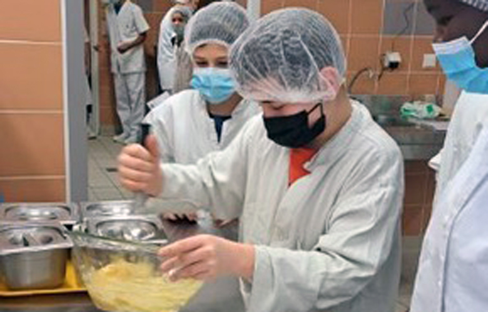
How long would the stainless steel tray at (128, 228) be if I held it up to a ruler?
0.19 m
Need the farther of the stainless steel tray at (128, 228) and the white mesh hairnet at (288, 57) from the camera.
the stainless steel tray
How far does the blue surgical mask at (213, 84) lie from the point of view of this shot?
2.35 m
Give your best guess for how wide the white mesh hairnet at (288, 57) is.
0.22 m
I'm trying to tell which is farther from the camera, the white lab coat at (193, 126) or the black face mask at (294, 128).
the white lab coat
